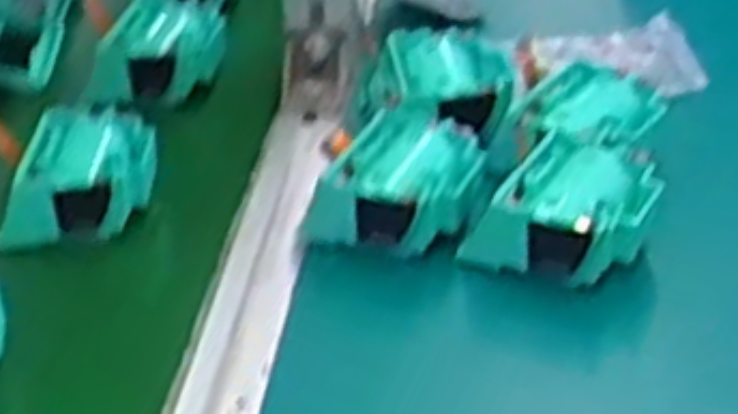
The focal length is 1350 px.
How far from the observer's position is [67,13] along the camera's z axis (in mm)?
892

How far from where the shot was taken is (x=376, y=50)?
0.76 meters

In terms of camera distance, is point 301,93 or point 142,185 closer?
point 142,185

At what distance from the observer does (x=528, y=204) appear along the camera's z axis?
24.40 inches

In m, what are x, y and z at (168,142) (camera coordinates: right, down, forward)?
(-0.124, -0.040, 0.823)

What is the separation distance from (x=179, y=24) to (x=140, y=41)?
3.2 centimetres

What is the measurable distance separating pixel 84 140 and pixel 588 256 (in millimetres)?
267

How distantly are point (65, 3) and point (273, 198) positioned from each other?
0.929ft

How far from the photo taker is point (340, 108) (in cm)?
78.0

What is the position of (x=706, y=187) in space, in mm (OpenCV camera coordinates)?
(274, -16, 1114)

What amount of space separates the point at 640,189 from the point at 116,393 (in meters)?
0.30

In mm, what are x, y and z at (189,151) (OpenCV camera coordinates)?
(-112, -35, 834)

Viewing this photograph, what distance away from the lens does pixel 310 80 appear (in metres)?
0.79

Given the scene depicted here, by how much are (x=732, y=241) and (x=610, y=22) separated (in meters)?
0.21

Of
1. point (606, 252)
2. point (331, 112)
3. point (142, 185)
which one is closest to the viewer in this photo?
point (606, 252)

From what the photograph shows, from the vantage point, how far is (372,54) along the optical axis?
2.496 ft

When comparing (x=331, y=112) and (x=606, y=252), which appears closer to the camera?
(x=606, y=252)

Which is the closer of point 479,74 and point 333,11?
point 479,74

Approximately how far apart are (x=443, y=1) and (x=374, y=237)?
0.772ft

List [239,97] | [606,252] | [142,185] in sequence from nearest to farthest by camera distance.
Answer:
[606,252]
[142,185]
[239,97]

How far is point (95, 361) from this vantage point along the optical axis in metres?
0.73

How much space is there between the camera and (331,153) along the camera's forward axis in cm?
66.9

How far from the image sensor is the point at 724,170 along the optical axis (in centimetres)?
111.1
